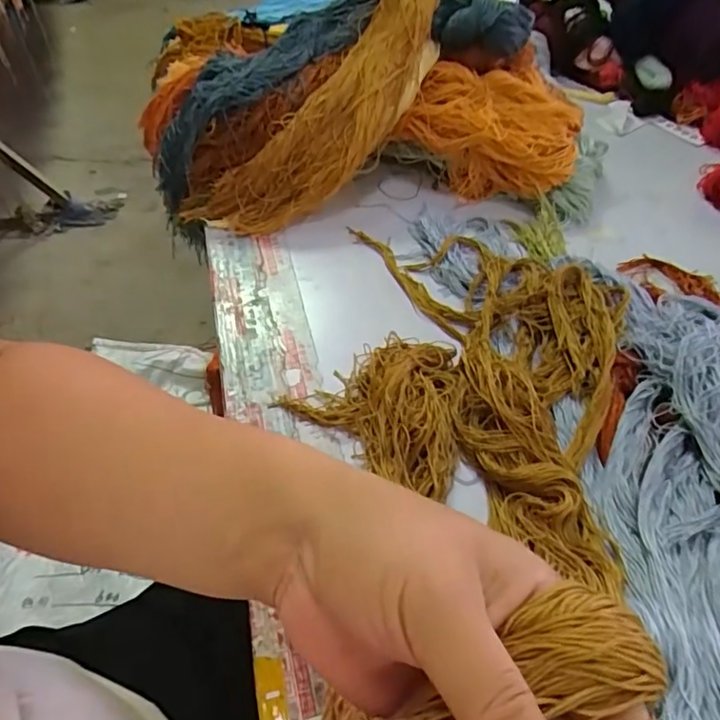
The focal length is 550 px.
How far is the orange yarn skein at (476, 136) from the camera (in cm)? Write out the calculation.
Endpoints: (393, 130), (580, 130)
Physical span ≈ 21.3 cm
Span in pixels = 580 - 393 = 187 px
Distance = focal length * physical span / span in pixels = 550 * 21.3 / 187 = 62.6 cm
